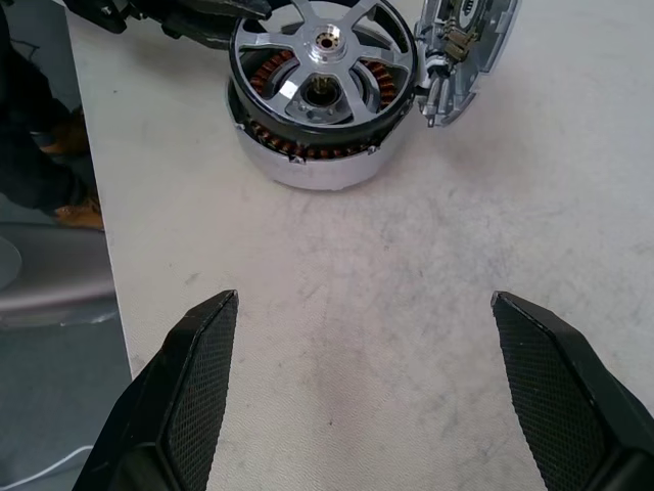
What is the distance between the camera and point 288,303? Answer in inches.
Close to 7.2 inches.
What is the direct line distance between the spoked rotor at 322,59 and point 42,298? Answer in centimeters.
Best guess: 31.1 centimeters.
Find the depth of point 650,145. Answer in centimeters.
Roughly 21.6 centimeters.
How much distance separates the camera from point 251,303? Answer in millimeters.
Approximately 182 millimeters.
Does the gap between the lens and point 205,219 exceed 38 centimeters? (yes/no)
No.
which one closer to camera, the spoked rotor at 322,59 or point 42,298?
Closer: the spoked rotor at 322,59
